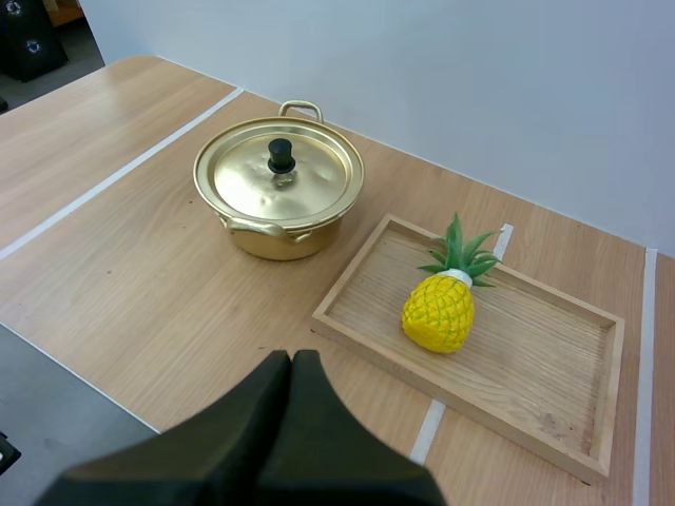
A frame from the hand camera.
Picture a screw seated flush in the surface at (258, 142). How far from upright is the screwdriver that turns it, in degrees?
10°
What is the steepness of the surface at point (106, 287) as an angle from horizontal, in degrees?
0°
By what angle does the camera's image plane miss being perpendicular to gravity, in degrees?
40°
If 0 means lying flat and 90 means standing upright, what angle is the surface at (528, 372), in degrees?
0°
